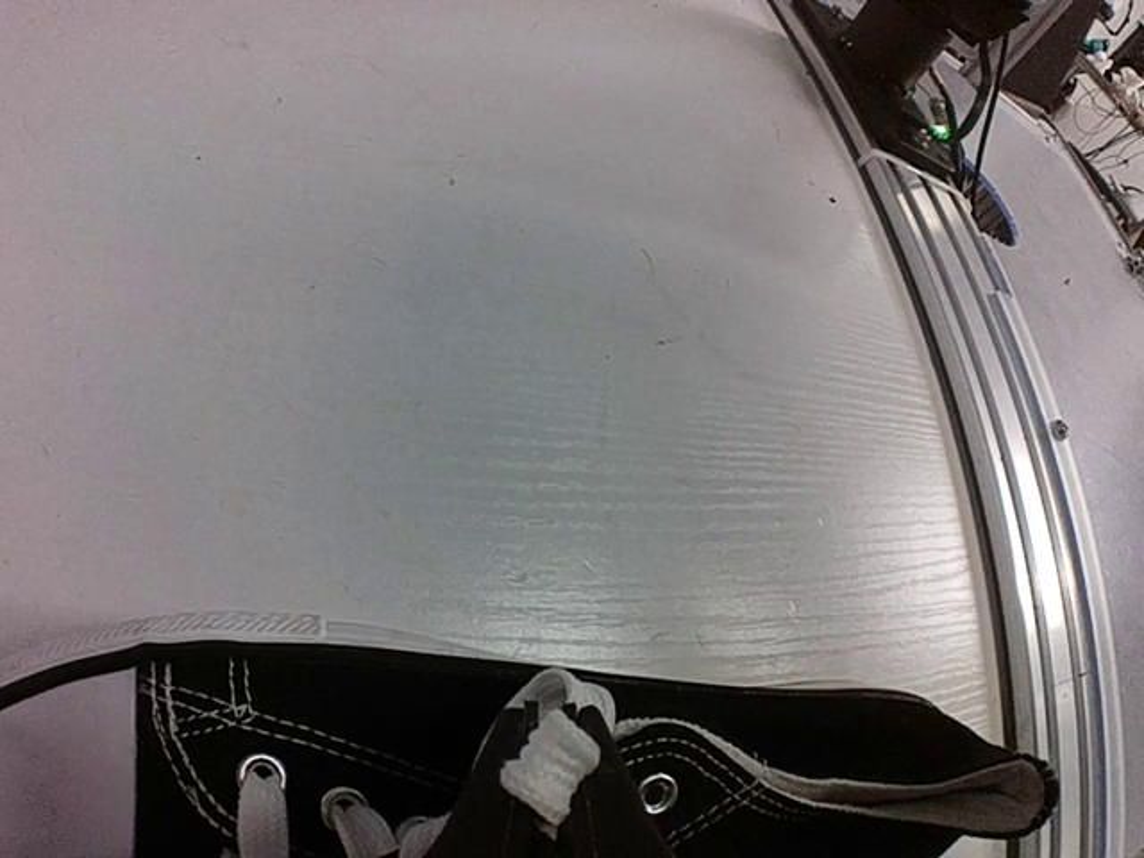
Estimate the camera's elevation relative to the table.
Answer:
14.7 cm
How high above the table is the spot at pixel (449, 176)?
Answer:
0.0 cm
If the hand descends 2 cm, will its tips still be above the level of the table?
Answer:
yes
